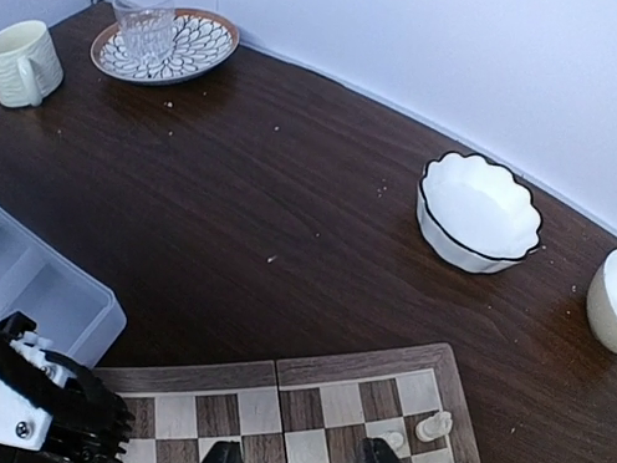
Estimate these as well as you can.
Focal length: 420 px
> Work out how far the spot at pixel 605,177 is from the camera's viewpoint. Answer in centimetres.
45.6 cm.
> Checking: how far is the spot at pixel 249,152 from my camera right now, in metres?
0.454 m.
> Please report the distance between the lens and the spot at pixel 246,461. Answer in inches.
9.9 in.
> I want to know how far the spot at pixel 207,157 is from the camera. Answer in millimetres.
440 mm.
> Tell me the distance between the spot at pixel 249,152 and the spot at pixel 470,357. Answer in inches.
12.1 in.
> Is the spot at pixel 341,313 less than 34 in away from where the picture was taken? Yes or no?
Yes.
